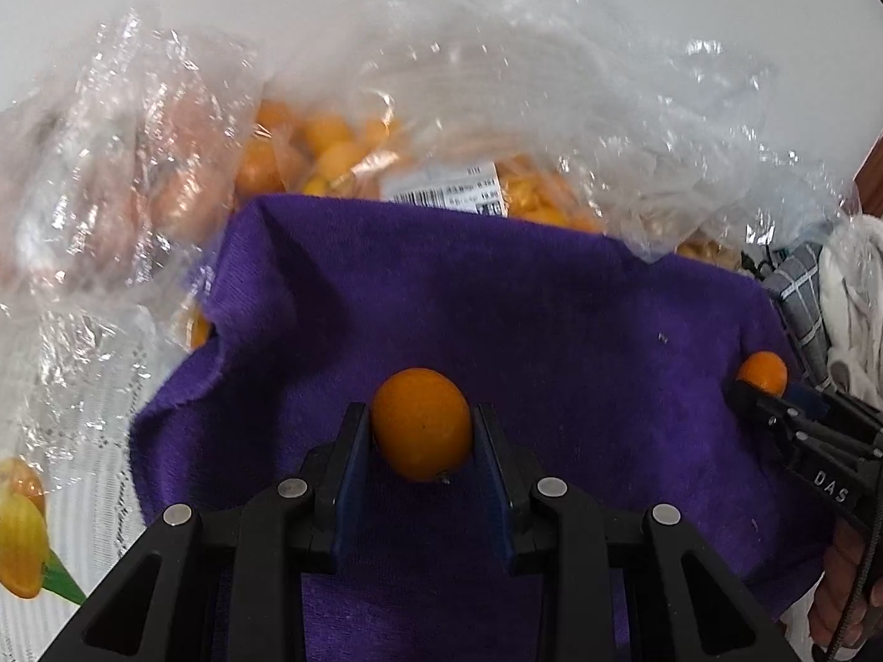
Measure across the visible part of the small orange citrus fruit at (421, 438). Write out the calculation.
Actual size ≈ 3.6 cm
Opposite edges: (417, 368), (425, 482)
Apparent size = √((425 − 417)² + (482 − 368)²) = 114 px
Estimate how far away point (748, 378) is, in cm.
16.3
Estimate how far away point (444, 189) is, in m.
0.173
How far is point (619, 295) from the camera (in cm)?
18.9
